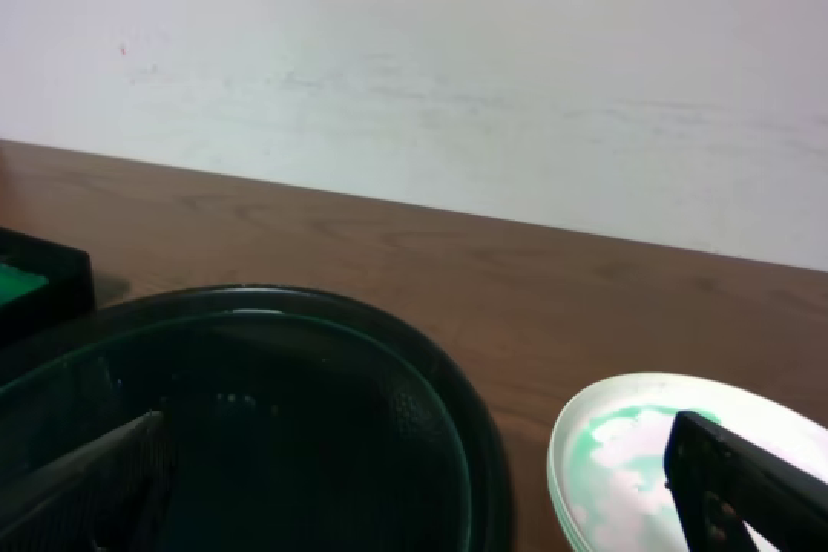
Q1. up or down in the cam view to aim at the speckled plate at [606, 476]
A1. Down, in its own frame.

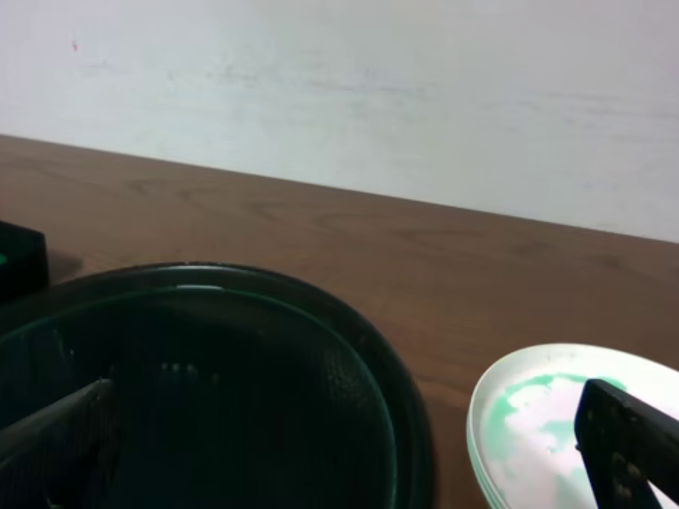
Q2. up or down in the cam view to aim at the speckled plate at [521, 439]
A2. Down, in its own frame.

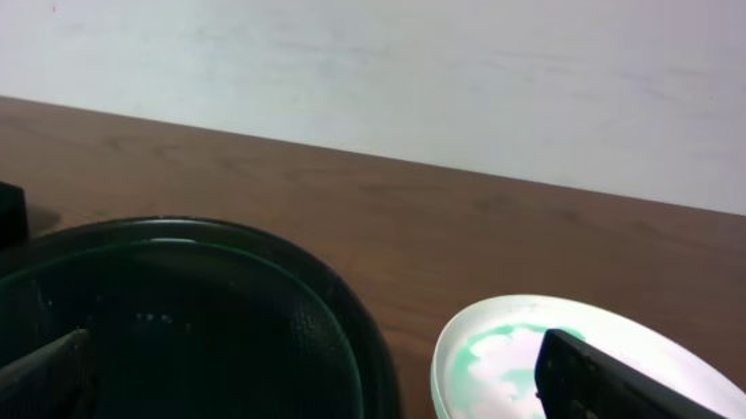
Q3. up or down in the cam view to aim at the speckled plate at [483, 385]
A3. Down, in its own frame.

